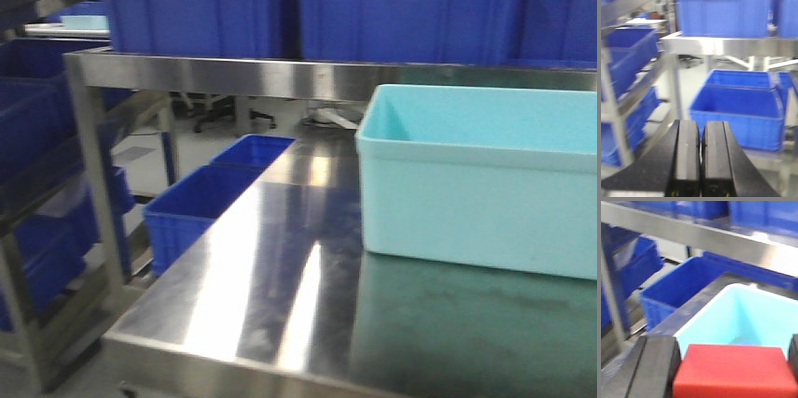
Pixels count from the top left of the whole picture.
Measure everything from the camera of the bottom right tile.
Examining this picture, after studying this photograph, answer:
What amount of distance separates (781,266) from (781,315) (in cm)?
21.6

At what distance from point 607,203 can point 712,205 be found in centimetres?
30.3

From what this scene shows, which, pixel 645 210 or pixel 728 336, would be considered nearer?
pixel 728 336

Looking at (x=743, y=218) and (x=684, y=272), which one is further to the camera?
(x=684, y=272)

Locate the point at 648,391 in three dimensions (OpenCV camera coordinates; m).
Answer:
(-0.012, 0.022, 0.091)

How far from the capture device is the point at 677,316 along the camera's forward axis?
2.111ft

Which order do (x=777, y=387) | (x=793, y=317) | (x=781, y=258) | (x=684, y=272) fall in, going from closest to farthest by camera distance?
(x=777, y=387), (x=793, y=317), (x=781, y=258), (x=684, y=272)

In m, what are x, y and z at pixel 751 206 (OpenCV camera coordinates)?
(0.105, -0.192, 0.715)

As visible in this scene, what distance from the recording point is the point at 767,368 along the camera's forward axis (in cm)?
10.4

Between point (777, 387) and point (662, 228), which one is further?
point (662, 228)

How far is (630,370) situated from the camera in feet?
0.327

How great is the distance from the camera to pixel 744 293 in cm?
52.3

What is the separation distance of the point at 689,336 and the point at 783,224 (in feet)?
1.227

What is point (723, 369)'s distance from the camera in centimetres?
10.4

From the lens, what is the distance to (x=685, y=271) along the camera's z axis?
1.376 meters

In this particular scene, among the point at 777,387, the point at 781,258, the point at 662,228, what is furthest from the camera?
the point at 662,228

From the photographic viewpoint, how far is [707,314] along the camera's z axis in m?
0.480

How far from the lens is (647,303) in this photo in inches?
48.07

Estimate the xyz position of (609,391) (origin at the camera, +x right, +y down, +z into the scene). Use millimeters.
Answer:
(-22, 22, 93)

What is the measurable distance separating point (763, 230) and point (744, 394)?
2.224 feet

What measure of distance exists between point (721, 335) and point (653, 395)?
42.3 centimetres

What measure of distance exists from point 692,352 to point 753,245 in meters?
0.611

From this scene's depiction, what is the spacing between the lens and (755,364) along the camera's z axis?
0.107 meters
